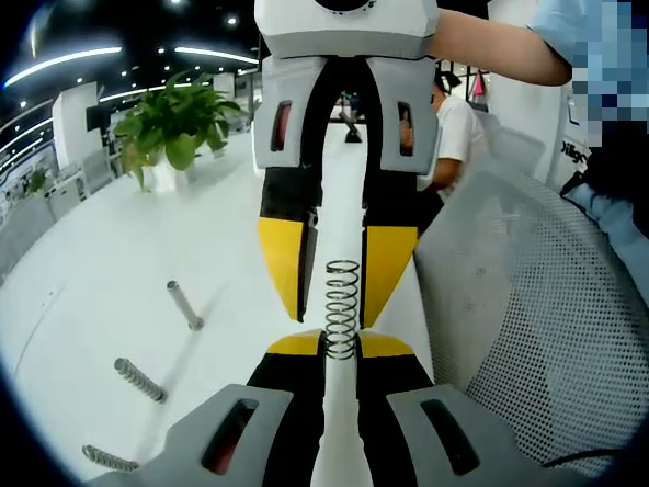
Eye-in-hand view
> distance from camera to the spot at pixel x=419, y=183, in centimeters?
9.0 centimeters.
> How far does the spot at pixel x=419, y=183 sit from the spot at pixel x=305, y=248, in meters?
0.055 meters.
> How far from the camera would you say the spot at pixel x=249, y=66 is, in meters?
4.393 meters.
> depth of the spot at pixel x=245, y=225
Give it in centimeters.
36.4 centimeters.
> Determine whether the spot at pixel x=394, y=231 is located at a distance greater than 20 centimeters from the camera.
No.
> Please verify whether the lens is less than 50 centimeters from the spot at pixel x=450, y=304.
Yes.
